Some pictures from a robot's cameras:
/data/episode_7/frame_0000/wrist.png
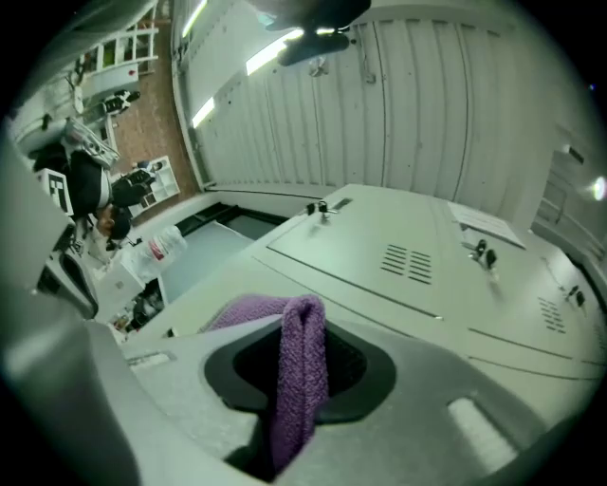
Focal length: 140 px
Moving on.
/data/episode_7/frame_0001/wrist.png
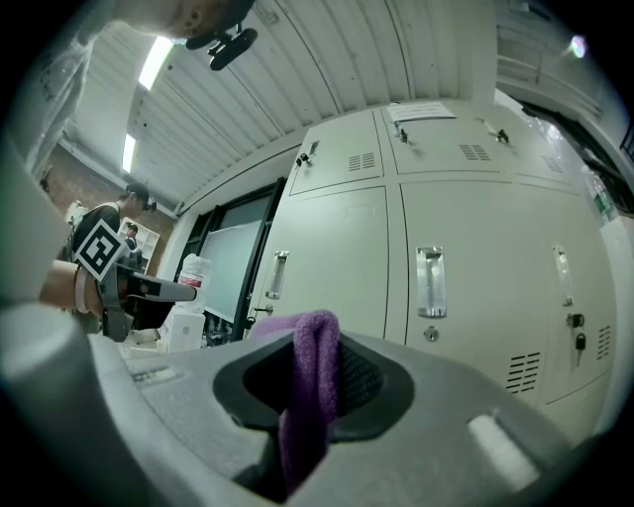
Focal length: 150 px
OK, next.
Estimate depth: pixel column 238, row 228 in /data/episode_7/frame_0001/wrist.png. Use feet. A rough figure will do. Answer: The estimated depth of pixel column 238, row 228 in /data/episode_7/frame_0001/wrist.png from the camera is 7 feet.
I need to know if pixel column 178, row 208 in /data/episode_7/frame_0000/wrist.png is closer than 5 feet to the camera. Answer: no
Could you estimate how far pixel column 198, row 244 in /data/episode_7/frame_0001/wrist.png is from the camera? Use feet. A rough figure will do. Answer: From the lens, pixel column 198, row 244 in /data/episode_7/frame_0001/wrist.png is about 8 feet away.
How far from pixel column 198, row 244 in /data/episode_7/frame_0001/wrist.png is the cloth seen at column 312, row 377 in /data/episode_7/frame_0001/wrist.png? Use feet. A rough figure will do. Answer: The cloth seen at column 312, row 377 in /data/episode_7/frame_0001/wrist.png and pixel column 198, row 244 in /data/episode_7/frame_0001/wrist.png are 11 feet apart.
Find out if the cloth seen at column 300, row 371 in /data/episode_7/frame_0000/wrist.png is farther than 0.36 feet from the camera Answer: no
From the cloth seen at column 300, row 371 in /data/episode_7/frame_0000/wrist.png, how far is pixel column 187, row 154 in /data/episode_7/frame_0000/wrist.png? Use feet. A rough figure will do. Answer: Measured in 3D, the distance from the cloth seen at column 300, row 371 in /data/episode_7/frame_0000/wrist.png to pixel column 187, row 154 in /data/episode_7/frame_0000/wrist.png is 17 feet.
